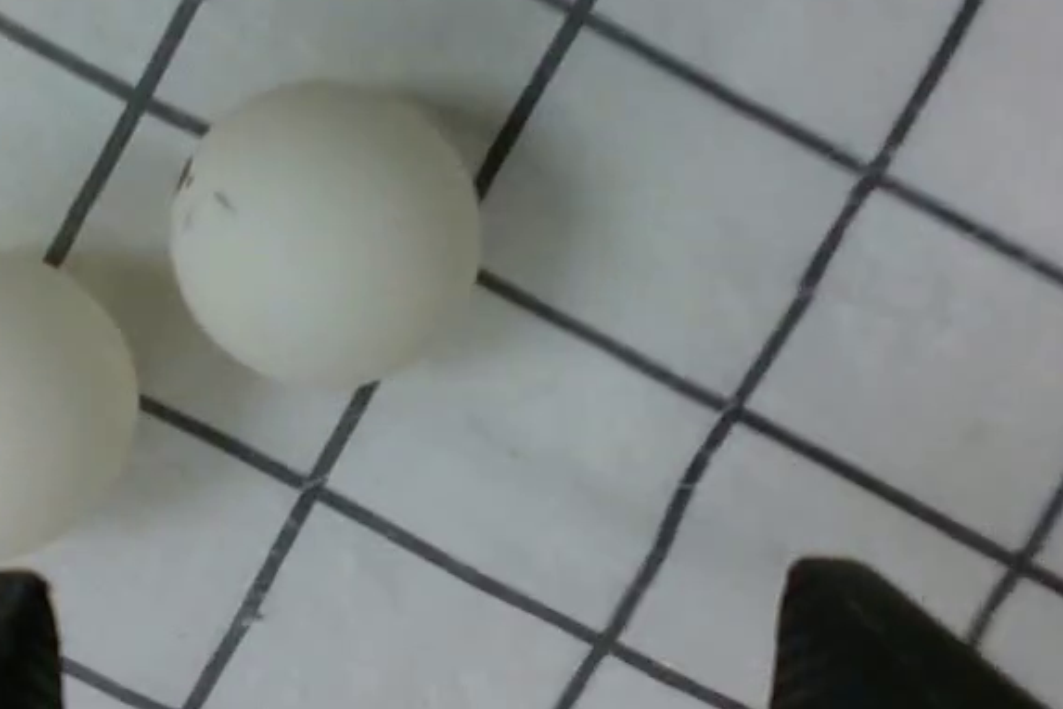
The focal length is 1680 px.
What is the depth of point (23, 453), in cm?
20.6
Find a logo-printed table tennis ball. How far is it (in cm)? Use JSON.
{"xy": [323, 203], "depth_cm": 20.0}
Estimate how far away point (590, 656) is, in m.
0.246
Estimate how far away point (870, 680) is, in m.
0.098
